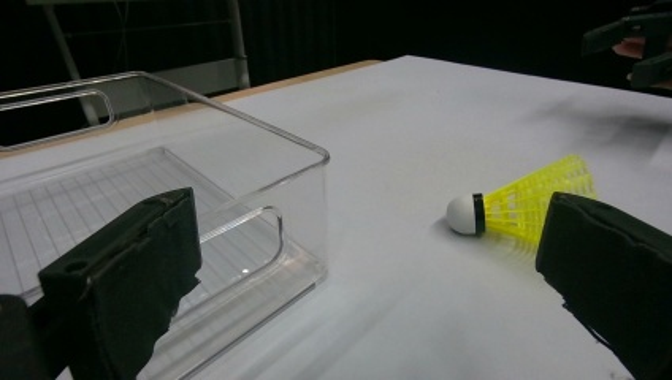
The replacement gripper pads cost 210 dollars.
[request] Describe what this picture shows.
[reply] A yellow shuttlecock with a white tip lies on a white tabletop beside a clear plastic bin, with dark gripper fingers in the foreground.
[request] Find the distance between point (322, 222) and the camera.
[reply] 17.8cm.
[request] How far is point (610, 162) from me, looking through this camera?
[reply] 32.9cm.
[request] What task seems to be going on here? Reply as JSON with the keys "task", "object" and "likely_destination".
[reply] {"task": "pick and place", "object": "shuttlecock", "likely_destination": "clear plastic bin"}
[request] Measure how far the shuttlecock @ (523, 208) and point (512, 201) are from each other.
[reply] 0.8cm.
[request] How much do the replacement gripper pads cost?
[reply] 210 dollars
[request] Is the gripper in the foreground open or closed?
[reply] It is open.
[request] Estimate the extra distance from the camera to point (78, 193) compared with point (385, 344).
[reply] 10.7cm.
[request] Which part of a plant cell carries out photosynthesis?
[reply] The chloroplast
